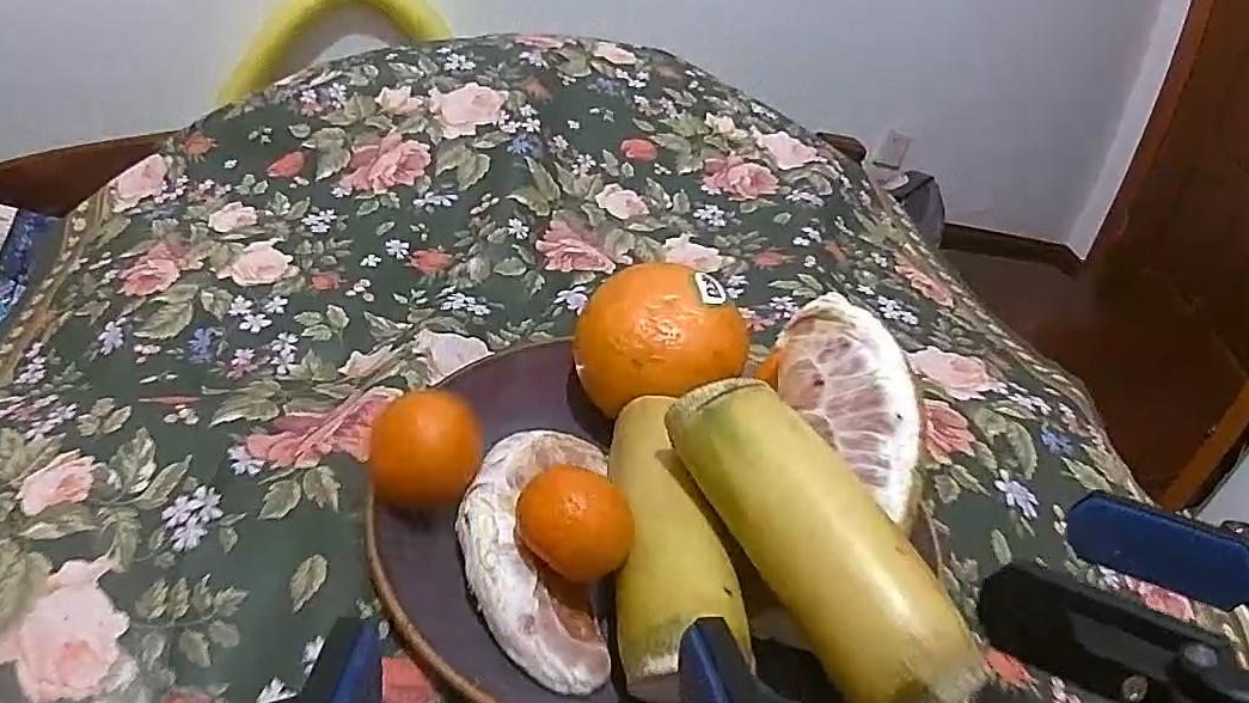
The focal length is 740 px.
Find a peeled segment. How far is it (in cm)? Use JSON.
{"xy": [521, 590], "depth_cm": 19.8}
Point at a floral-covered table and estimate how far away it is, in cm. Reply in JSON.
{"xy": [55, 518], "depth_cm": 20.9}
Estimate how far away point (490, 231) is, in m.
0.411
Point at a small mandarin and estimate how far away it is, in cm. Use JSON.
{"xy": [575, 524], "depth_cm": 19.2}
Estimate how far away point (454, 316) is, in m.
0.347
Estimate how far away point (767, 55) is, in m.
1.345
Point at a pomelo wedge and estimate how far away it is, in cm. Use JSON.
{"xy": [856, 398], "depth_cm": 21.3}
